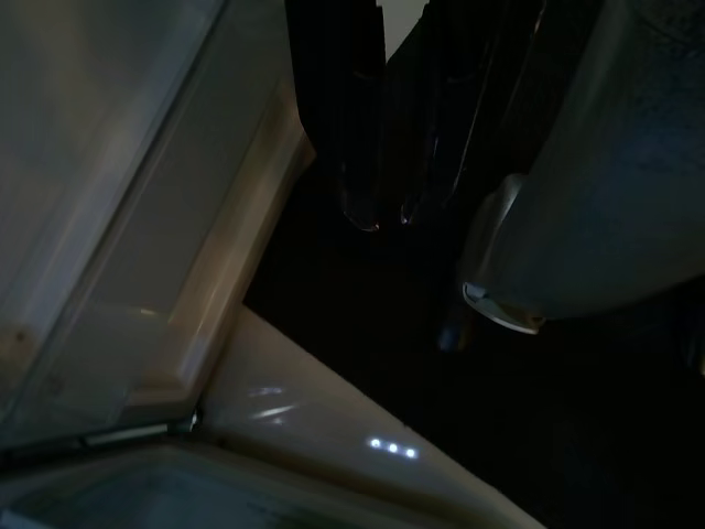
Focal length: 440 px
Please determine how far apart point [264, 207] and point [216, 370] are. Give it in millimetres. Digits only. 256
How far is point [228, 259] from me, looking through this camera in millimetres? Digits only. 606
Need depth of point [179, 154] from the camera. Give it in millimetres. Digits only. 369
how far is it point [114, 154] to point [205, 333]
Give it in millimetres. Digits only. 319
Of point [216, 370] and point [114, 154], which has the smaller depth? point [114, 154]
